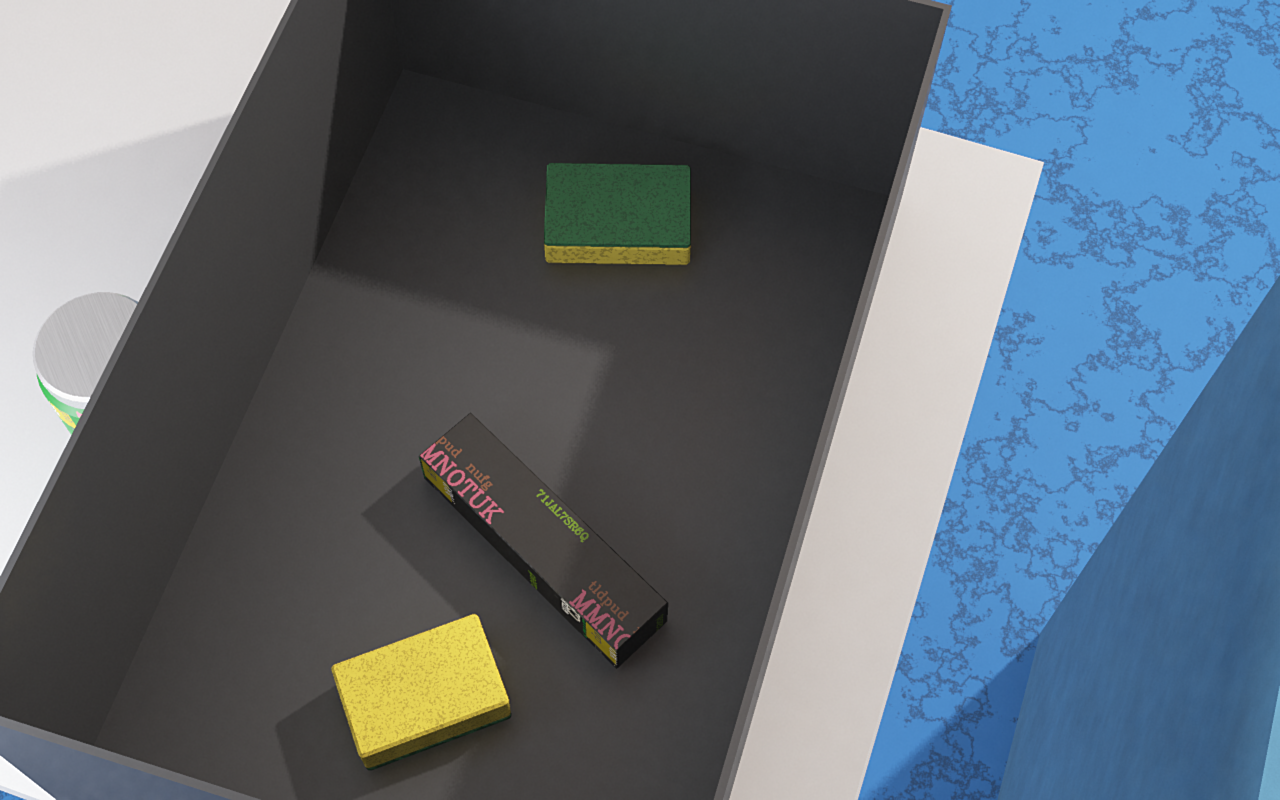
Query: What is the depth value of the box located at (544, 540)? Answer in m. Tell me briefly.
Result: Relative to the camera, the box located at (544, 540) sits at a depth of 1.118 m.
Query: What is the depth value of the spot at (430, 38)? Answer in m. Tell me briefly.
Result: Relative to the camera, the spot at (430, 38) sits at a depth of 1.285 m.
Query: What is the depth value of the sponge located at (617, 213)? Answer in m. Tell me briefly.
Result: Relative to the camera, the sponge located at (617, 213) sits at a depth of 1.240 m.
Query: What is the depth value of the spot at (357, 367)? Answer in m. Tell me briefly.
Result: Relative to the camera, the spot at (357, 367) sits at a depth of 1.217 m.
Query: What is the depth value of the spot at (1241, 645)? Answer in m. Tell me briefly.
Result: Relative to the camera, the spot at (1241, 645) sits at a depth of 1.093 m.
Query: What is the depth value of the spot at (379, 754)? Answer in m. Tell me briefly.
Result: Relative to the camera, the spot at (379, 754) sits at a depth of 1.066 m.
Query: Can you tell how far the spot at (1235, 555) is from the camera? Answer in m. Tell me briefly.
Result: From the viewpoint of this photo, the spot at (1235, 555) is 1.190 m away.
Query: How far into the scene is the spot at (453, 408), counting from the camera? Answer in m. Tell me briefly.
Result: The camera sees the spot at (453, 408) at a depth of 1.203 m.
